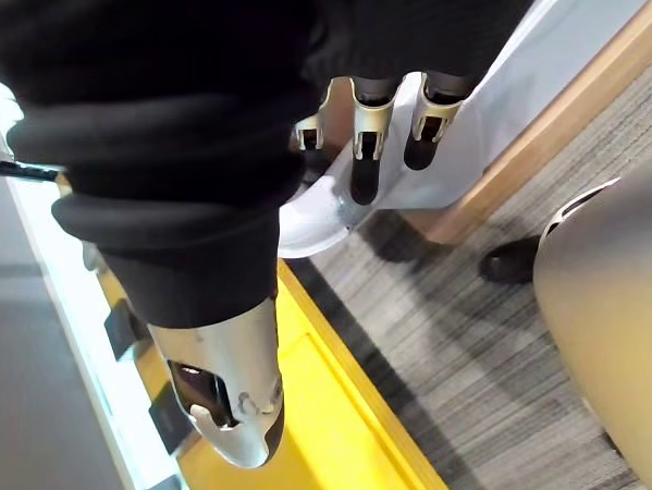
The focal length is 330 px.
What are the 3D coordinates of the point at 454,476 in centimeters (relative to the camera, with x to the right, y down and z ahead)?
(23.2, 41.8, 59.3)

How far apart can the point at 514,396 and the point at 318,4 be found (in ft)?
2.17

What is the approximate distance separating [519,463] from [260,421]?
65.3cm

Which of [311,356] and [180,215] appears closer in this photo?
[180,215]

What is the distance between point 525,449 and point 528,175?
0.44m

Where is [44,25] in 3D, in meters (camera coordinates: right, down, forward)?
(-0.031, -0.024, 0.036)

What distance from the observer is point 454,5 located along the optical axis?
0.166ft

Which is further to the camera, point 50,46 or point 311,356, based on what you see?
point 311,356

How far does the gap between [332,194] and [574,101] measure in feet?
1.23

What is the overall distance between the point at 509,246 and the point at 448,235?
0.13 metres

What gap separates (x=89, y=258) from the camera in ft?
2.69

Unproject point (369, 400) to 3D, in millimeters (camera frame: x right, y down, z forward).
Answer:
(62, 222, 470)

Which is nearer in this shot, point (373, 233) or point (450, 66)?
point (450, 66)

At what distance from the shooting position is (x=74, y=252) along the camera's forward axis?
1.05 metres

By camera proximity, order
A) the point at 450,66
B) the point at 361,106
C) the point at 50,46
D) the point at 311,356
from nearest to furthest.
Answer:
the point at 50,46
the point at 450,66
the point at 361,106
the point at 311,356

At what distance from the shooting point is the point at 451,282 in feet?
1.99

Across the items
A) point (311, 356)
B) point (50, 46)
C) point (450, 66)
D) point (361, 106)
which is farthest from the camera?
point (311, 356)

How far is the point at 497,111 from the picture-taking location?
297mm

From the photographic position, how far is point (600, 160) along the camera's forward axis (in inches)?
19.89

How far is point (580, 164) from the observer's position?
0.52 m

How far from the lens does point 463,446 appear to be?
1.925 feet

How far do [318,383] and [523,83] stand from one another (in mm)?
435

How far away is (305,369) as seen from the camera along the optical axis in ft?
1.64
